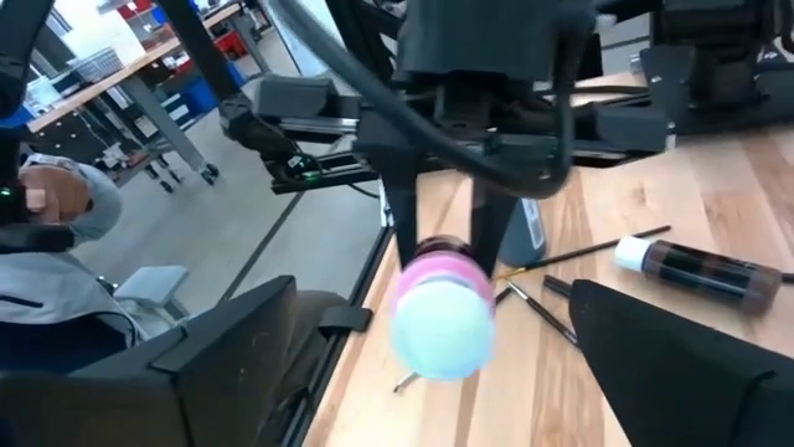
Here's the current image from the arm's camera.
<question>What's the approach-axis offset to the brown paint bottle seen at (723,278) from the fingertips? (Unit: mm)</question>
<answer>The brown paint bottle seen at (723,278) lies ahead of the gripper tips, along the gripper axis, by 151mm.</answer>
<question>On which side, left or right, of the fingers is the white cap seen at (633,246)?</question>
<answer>To grasp the white cap seen at (633,246), the jaws have to slide right.</answer>
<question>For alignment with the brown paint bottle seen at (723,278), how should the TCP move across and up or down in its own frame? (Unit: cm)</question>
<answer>The in-plane displacement from the gripper axis to the brown paint bottle seen at (723,278) amounts to 21.6cm to the right and 7.7cm down.</answer>
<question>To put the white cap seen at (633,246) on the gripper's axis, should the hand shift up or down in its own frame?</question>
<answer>In the gripper frame, the vertical direction toward the white cap seen at (633,246) is down.</answer>
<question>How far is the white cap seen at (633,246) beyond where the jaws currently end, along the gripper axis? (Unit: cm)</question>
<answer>The forward offset of the white cap seen at (633,246) from the gripper's fingertips along the gripper's pointing direction is 20.5cm.</answer>
